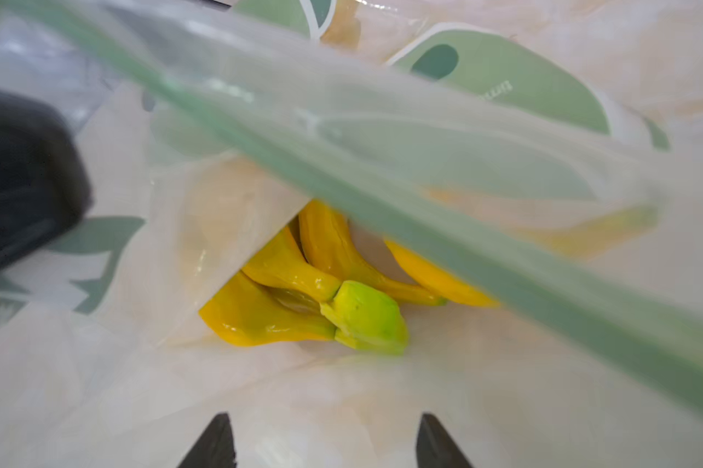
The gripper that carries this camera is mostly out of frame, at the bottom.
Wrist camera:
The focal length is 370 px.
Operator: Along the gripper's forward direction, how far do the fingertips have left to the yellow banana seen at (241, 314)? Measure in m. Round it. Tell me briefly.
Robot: The yellow banana seen at (241, 314): 0.08 m.
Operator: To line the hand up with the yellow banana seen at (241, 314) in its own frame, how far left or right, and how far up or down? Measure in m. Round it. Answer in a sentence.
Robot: The gripper should go 0.05 m left and 0.03 m down.
